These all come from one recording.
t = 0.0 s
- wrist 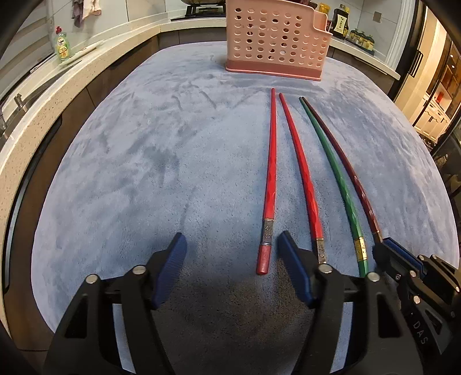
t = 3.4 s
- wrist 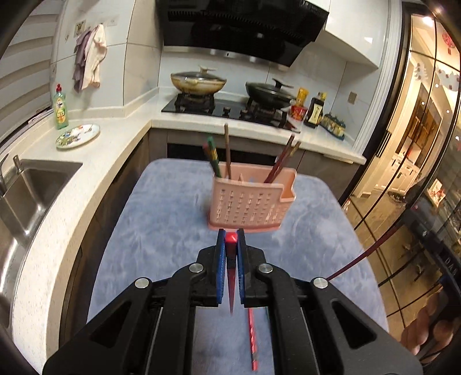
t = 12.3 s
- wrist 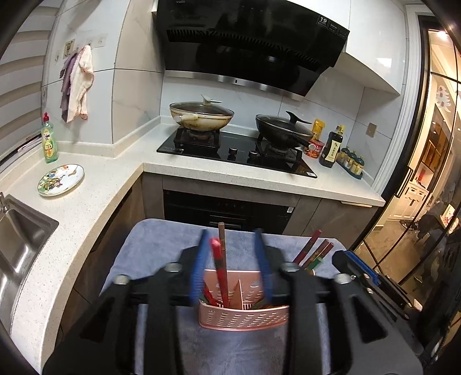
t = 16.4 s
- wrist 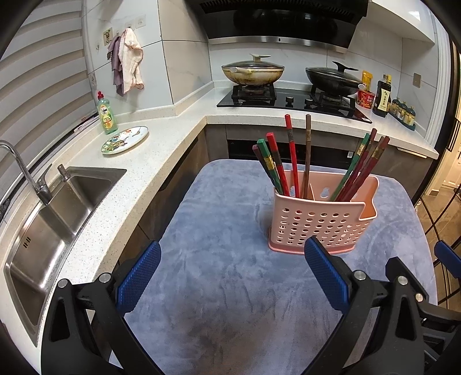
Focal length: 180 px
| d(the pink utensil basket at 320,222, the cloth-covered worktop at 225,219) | 8 in |
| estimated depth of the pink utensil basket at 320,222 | 9 in |
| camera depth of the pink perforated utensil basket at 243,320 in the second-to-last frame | 9 in |
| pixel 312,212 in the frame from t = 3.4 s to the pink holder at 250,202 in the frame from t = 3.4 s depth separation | 6 in |
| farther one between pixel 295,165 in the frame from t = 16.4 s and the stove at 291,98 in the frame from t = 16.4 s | The stove at 291,98 in the frame from t = 16.4 s |
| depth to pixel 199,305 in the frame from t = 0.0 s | 4 in |
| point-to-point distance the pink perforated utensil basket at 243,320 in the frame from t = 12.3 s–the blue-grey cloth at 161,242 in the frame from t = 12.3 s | 11 in |
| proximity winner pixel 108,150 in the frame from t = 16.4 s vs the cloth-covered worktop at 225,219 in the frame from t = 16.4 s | The cloth-covered worktop at 225,219 in the frame from t = 16.4 s |
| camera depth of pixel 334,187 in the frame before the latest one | 30 in |
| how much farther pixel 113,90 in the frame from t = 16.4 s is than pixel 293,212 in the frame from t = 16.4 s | 16 in |
